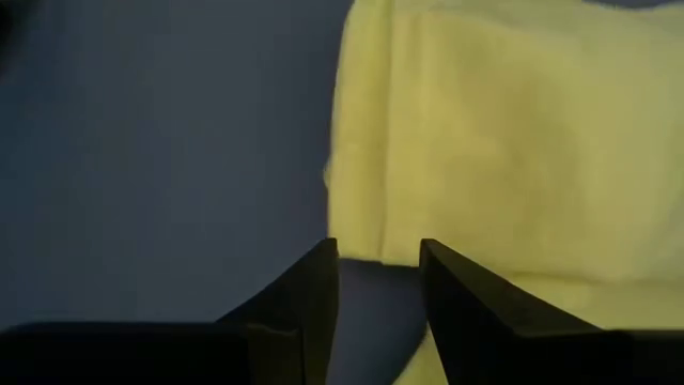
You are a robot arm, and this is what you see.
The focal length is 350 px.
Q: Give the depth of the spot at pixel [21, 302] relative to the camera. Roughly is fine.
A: 7 inches
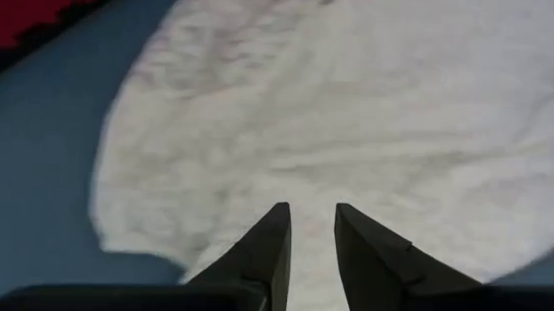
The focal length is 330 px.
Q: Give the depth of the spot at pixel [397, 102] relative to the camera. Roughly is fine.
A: 13 inches
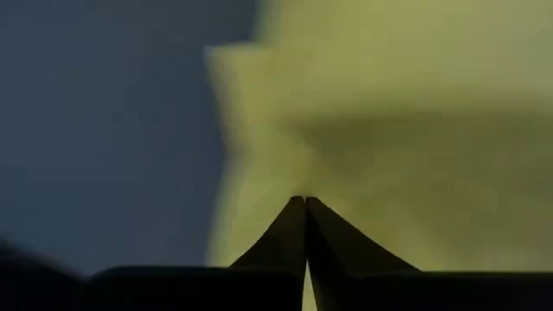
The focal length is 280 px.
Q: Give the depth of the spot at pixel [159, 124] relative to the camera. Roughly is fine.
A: 5 inches
